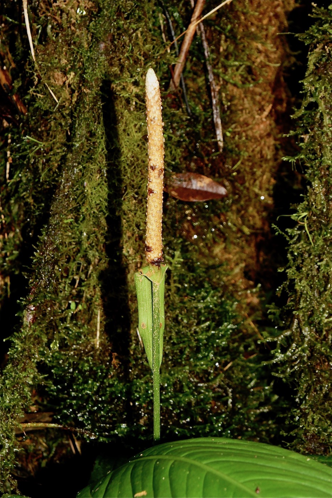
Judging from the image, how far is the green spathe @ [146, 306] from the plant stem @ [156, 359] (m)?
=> 0.032 meters.
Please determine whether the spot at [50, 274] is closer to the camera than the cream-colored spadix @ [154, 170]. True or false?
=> False.
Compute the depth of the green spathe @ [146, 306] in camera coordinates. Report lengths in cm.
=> 38.1 centimeters.
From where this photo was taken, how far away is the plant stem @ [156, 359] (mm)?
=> 382 millimeters.
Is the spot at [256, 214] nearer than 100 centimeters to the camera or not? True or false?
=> True.
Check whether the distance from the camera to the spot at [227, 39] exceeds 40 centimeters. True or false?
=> True.
